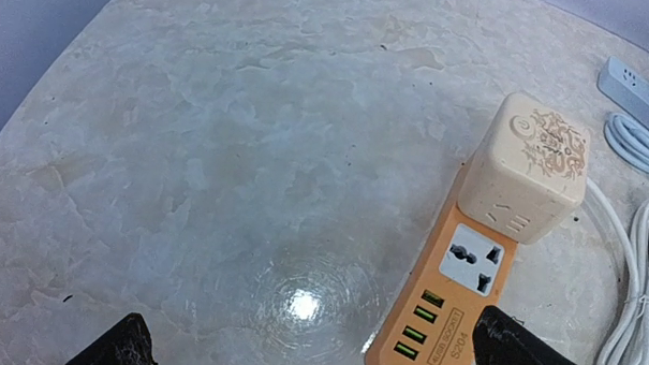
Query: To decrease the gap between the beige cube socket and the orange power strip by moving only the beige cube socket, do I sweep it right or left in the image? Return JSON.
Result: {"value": "left"}
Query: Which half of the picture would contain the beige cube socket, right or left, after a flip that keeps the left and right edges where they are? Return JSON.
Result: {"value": "right"}
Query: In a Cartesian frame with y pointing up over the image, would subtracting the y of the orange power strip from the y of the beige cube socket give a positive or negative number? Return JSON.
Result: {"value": "positive"}
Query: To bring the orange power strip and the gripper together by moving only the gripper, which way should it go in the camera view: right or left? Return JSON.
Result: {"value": "right"}
